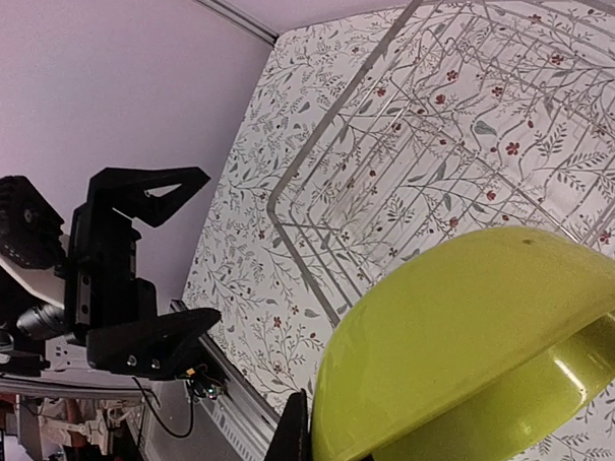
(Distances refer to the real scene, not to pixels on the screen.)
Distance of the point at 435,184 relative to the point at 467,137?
I'd say 7.1 cm.
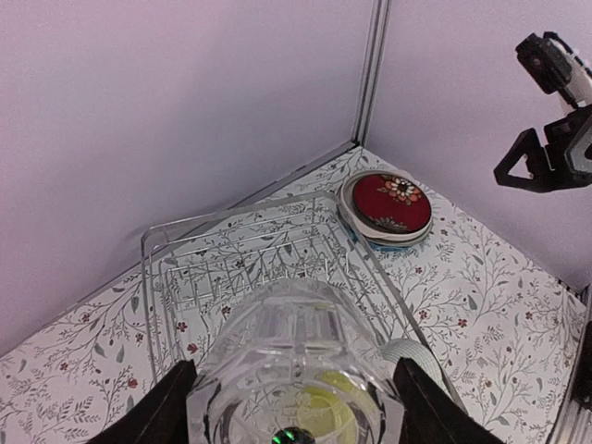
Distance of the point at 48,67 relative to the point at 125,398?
I'd say 43.8 cm.
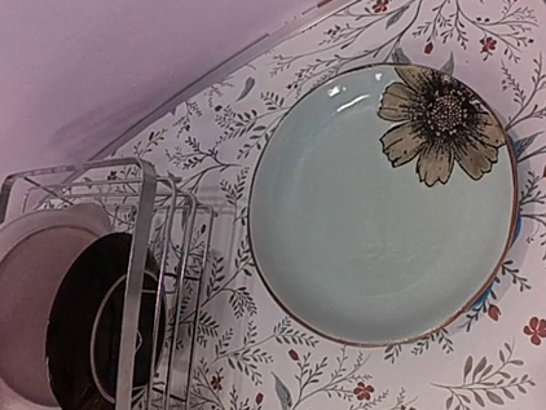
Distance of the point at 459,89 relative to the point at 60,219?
I'd say 32.2 cm.
